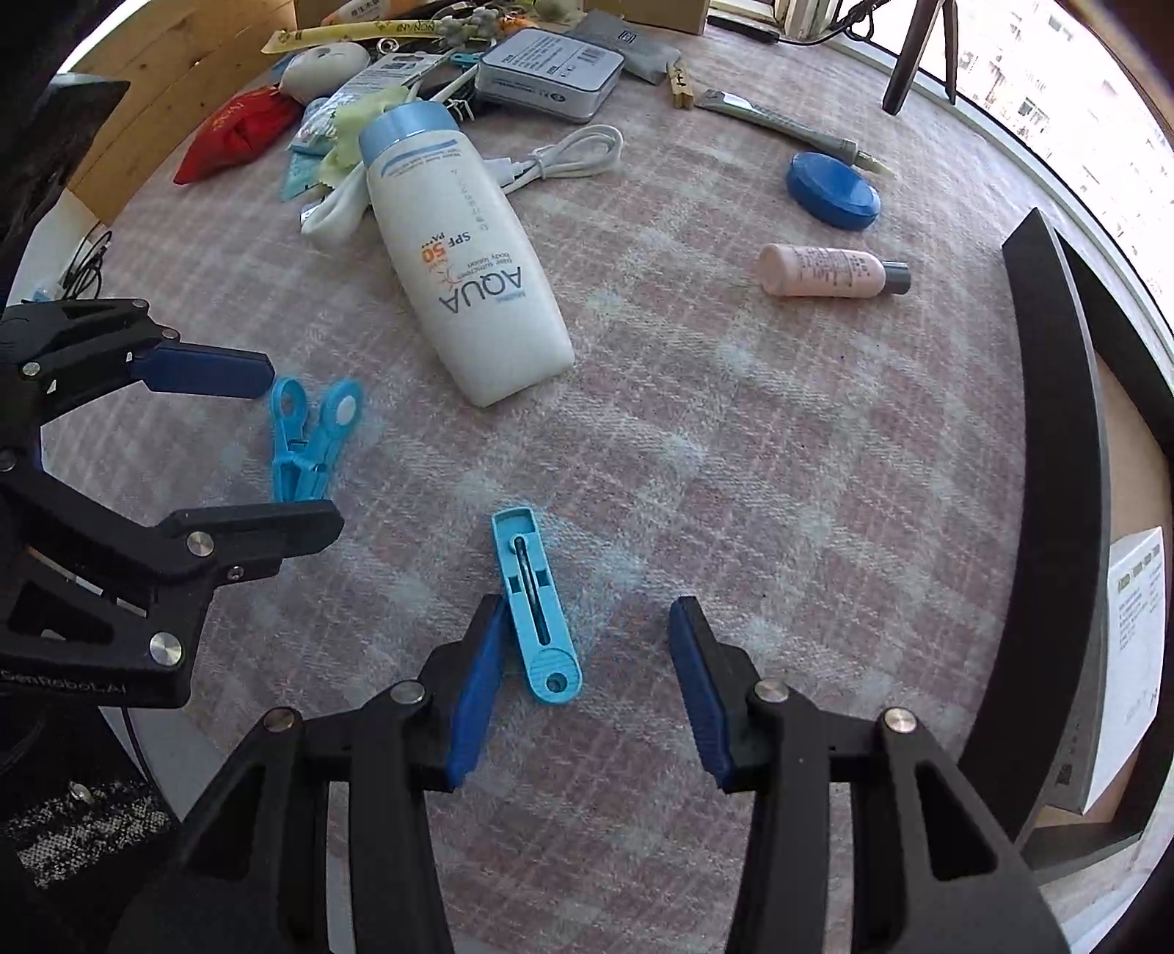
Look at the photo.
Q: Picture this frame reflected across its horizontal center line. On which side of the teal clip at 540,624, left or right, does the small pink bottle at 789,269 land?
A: right
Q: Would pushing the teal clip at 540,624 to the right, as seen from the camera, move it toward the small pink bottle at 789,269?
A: yes
